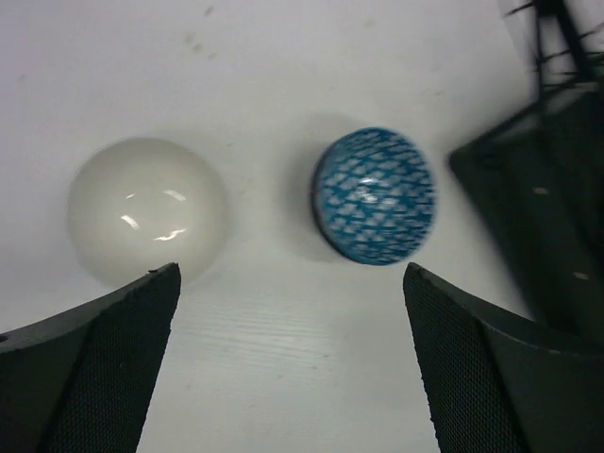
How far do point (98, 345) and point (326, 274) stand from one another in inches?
11.55

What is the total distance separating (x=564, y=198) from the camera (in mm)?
323

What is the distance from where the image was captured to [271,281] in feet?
1.168

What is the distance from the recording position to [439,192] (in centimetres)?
41.0

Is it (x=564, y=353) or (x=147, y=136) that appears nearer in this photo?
(x=564, y=353)

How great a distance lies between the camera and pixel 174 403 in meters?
0.332

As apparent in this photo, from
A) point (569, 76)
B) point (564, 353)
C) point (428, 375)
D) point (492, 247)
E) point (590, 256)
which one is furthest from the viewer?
point (492, 247)

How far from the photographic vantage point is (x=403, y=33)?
15.45 inches

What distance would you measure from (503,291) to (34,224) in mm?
486

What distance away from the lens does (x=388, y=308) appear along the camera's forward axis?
394mm

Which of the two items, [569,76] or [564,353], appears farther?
[569,76]

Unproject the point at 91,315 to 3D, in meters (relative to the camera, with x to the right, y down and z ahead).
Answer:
(-0.052, 0.021, 0.088)

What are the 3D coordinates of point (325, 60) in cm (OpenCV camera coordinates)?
(1.7, -16.9, 36.7)

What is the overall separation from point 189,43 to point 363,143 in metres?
0.182

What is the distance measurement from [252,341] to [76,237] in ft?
0.587

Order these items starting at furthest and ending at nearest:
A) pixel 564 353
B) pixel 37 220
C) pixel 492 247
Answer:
1. pixel 492 247
2. pixel 37 220
3. pixel 564 353

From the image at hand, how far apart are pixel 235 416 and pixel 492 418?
320 mm

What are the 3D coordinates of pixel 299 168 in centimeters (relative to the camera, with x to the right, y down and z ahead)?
(-0.8, -6.0, 36.2)

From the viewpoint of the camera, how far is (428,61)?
0.402 metres

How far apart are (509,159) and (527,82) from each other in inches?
6.43

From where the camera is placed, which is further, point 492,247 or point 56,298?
point 492,247

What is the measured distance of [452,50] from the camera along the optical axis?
41.1cm

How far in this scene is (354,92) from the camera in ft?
1.238
